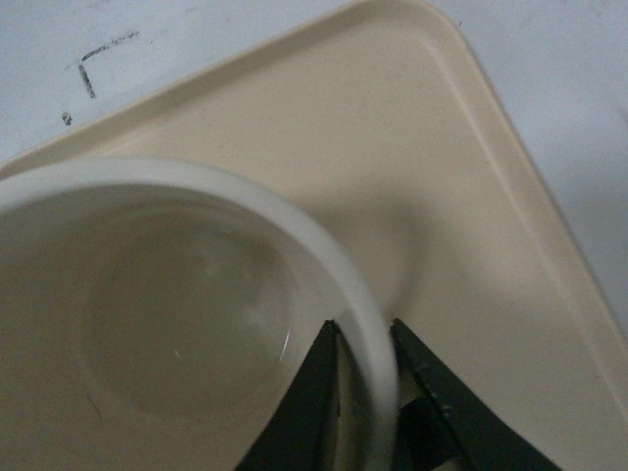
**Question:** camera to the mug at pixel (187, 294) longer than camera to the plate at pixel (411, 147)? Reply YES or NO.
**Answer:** NO

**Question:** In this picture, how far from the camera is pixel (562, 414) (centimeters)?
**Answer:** 15.9cm

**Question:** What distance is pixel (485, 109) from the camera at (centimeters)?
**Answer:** 16.8cm

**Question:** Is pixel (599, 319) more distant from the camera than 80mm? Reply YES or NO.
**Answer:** YES

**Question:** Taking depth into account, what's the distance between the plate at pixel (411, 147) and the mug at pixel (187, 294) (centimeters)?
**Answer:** 11.1cm

